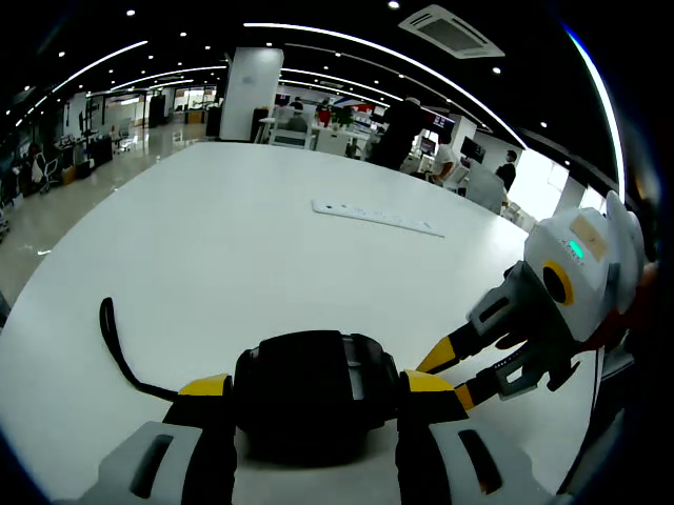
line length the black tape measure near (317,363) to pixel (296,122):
2894 millimetres.
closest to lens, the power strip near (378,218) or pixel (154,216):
Pixel (154,216).
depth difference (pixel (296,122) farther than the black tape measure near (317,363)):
2248 millimetres.
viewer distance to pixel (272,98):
3795 millimetres.
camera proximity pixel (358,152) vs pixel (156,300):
Pixel (156,300).
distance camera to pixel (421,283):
276 millimetres.
